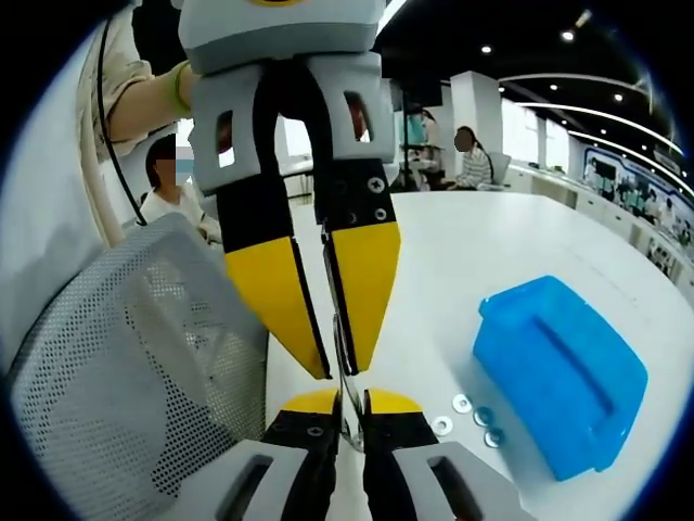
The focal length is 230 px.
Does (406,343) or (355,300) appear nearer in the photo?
(355,300)

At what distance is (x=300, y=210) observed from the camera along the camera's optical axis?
612mm

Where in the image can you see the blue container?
[557,369]

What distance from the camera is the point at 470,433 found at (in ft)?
0.381

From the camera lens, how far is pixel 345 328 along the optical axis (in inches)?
2.55

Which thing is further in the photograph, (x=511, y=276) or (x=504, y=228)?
(x=504, y=228)

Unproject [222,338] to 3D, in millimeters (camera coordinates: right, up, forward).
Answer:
(-119, -56, 185)

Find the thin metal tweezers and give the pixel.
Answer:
(344, 376)

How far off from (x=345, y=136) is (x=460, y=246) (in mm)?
343

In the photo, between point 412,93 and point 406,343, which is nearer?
point 406,343

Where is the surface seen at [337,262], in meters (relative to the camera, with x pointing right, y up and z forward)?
(-0.003, 0.004, 0.061)

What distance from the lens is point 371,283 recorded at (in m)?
0.063

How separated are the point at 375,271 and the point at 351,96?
0.062m

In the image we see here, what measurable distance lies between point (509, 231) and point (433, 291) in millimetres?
304

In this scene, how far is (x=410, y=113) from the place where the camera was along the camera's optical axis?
1.442 metres

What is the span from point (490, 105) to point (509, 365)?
176.65 inches

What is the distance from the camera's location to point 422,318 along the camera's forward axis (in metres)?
0.222

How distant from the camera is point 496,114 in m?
2.591

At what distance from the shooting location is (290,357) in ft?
0.637
